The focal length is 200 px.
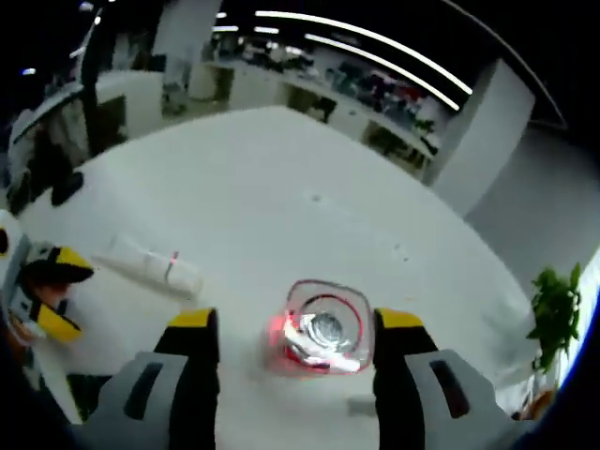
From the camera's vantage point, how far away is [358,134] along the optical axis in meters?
1.998

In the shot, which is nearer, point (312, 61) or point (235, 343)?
point (235, 343)

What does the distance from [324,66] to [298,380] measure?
4.571 metres

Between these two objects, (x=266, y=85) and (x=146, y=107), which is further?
(x=266, y=85)

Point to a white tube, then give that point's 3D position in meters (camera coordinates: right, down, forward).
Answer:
(155, 266), at (-0.160, 0.047, 0.180)

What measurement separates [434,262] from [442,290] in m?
0.079

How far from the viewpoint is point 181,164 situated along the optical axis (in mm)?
346

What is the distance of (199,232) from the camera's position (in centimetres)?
25.9

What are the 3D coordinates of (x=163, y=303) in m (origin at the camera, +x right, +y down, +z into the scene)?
(-0.151, 0.088, 0.177)

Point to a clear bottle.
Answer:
(321,330)

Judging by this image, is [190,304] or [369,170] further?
[369,170]

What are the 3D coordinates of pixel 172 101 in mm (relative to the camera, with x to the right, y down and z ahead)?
(-1873, -1852, 2122)

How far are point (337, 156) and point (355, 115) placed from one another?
1.695m

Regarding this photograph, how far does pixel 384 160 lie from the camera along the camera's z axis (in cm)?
75.6

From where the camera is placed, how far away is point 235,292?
0.220 meters

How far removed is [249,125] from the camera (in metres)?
0.573

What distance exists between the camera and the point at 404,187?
634mm

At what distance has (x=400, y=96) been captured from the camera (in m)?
2.962

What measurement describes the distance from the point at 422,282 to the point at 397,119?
4.071 m
